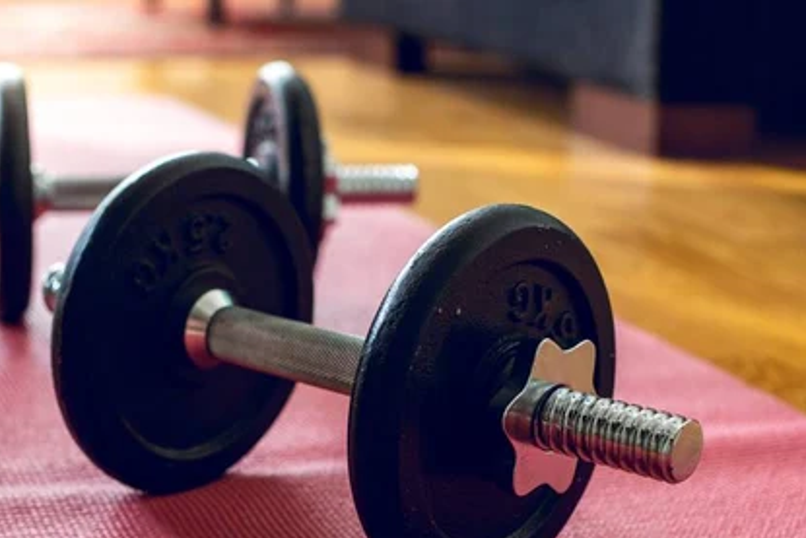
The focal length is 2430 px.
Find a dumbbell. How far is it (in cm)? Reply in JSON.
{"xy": [416, 375], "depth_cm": 97.9}
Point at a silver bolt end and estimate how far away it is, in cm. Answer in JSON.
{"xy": [618, 436], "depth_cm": 97.4}
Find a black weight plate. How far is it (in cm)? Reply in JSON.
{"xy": [465, 397], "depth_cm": 100.5}
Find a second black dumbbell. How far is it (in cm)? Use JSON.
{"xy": [35, 191], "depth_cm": 142.1}
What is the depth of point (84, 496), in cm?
118.1
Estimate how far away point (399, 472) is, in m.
0.982
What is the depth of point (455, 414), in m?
1.005
